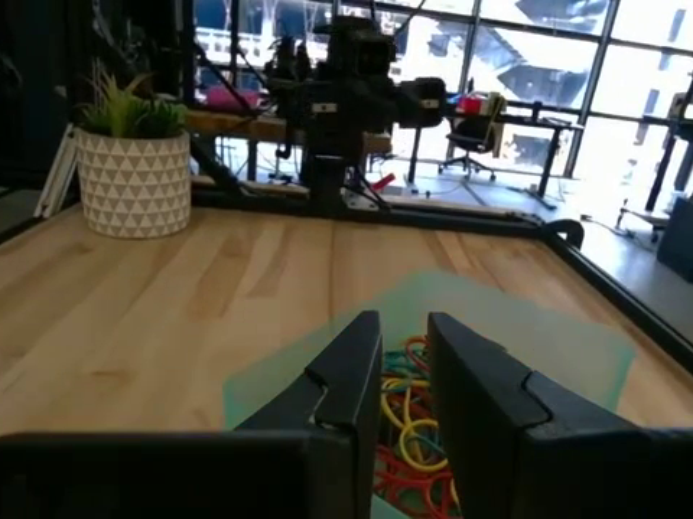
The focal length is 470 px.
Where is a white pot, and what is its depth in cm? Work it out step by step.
Pixel: (133, 172)
Opposite edges: (133, 140), (133, 237)
Apparent size = 237 - 140 = 97 px
True size ≈ 11.6 cm
Depth = focal length · true size / apparent size = 470 · 11.6 / 97 = 56.2 cm
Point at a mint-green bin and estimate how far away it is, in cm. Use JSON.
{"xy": [566, 346], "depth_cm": 46.5}
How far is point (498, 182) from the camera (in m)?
4.75
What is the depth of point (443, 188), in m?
4.12
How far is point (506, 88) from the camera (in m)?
4.49
